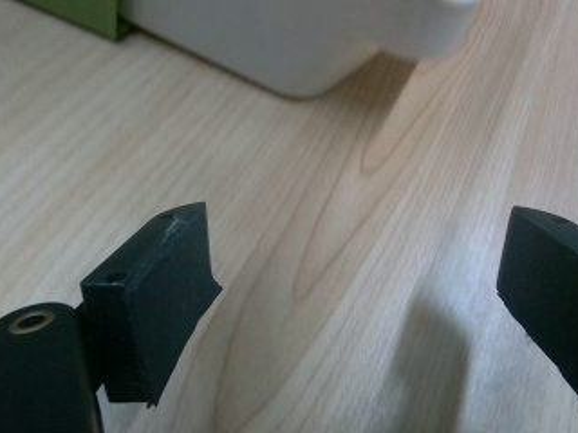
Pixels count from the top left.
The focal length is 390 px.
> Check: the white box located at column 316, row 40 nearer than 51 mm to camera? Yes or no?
No.
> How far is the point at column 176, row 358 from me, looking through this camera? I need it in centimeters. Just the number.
8
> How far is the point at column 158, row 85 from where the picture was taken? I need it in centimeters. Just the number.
15
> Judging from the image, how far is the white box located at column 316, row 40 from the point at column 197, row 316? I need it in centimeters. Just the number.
9
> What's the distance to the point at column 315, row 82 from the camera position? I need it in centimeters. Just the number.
13
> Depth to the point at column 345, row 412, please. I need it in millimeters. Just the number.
98
